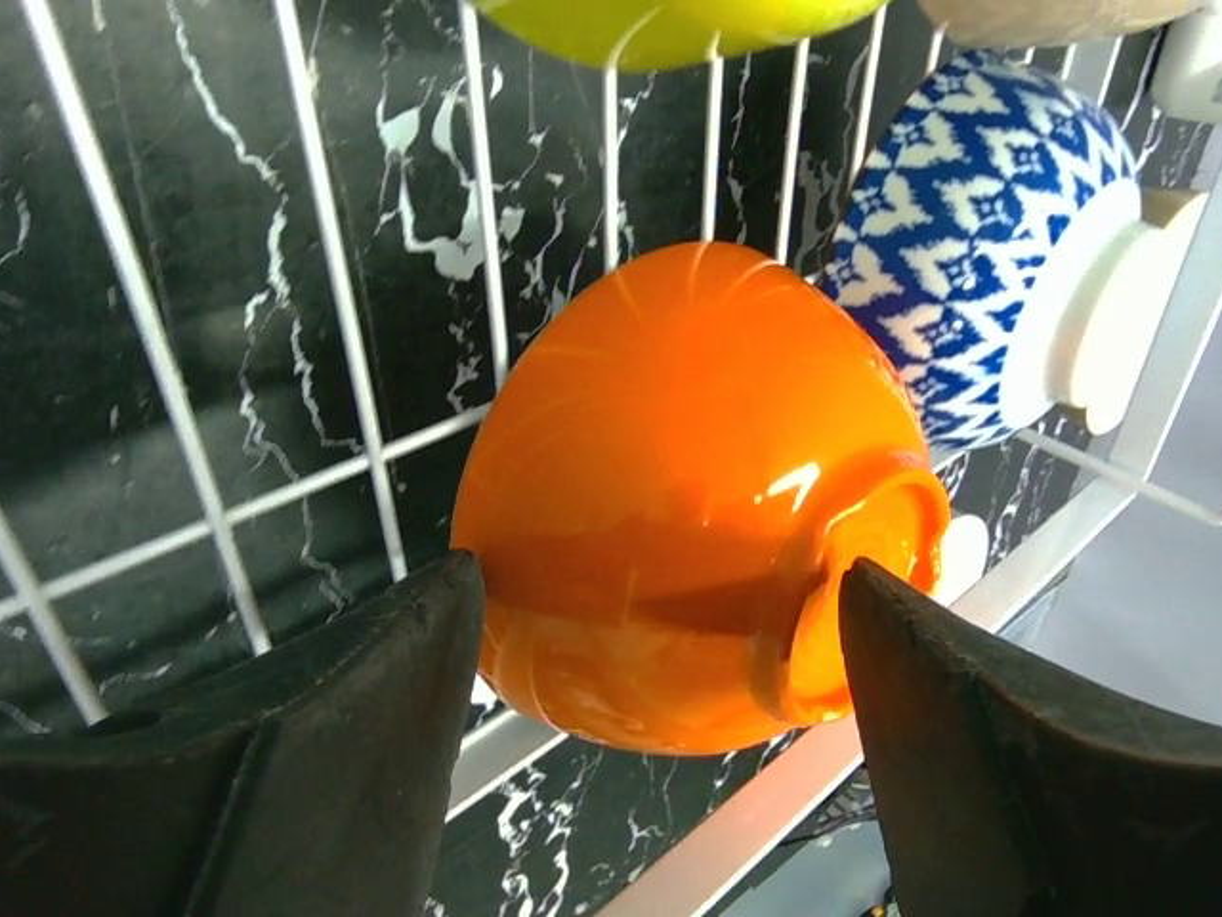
Distance between the glossy yellow-green round bowl at (x=621, y=42) and the orange bowl at (x=699, y=457) please
(Unit: centimeters)

Around 6.5 cm.

Could a parallel gripper set to 20 cm close around the orange bowl at (x=699, y=457)? True or false?

true

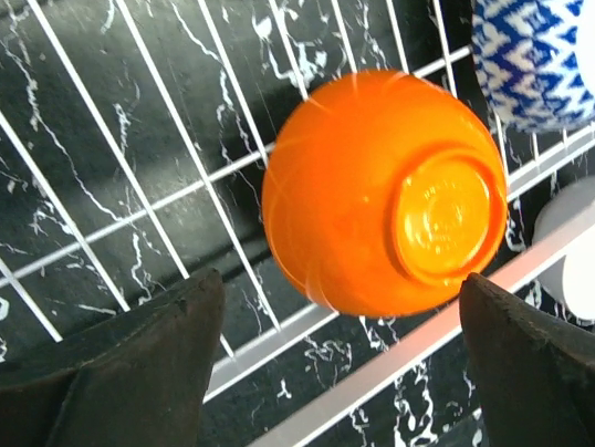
Distance between the white bowl at (x=592, y=280) and the orange bowl at (x=384, y=193) please
(Unit: centimeters)

Around 27.2 cm.

